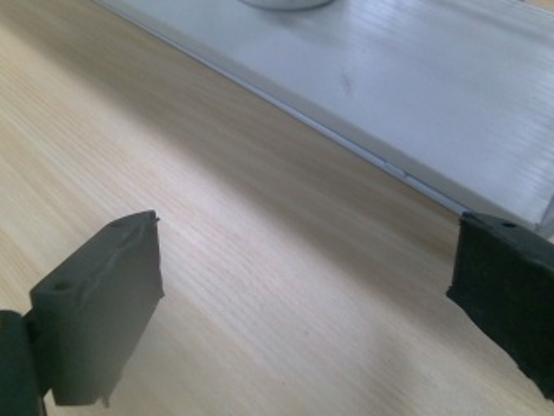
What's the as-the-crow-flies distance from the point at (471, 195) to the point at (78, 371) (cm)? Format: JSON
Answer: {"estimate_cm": 14.0}
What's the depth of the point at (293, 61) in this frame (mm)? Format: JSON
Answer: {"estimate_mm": 187}
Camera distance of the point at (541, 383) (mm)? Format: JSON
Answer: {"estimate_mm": 73}
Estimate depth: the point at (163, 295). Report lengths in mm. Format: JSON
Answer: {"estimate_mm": 128}
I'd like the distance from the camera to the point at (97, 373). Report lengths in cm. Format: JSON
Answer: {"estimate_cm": 6.9}
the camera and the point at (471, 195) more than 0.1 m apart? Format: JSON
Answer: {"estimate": true}
